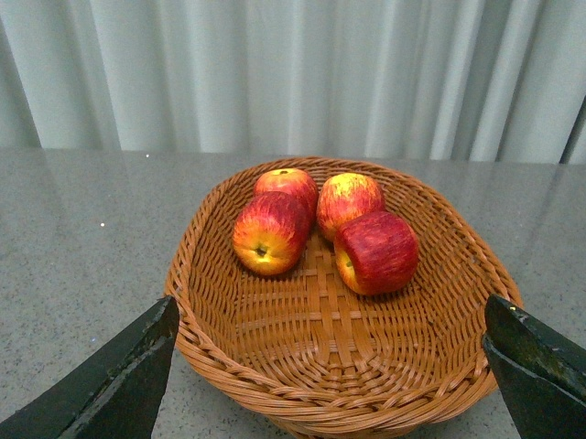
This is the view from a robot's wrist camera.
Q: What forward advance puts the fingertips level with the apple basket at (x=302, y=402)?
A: The apple basket at (x=302, y=402) is 2.7 centimeters ahead.
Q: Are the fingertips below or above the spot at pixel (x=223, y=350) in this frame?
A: The fingertips appear above the spot at pixel (x=223, y=350) in the frame.
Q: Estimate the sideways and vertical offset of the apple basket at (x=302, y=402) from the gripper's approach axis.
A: It's 0.4 centimeters to the left and 8.6 centimeters down in the gripper's frame.
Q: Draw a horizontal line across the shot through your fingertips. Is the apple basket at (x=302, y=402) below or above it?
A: In the shot, the apple basket at (x=302, y=402) is below the fingertips.
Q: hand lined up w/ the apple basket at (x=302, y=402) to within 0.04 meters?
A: no
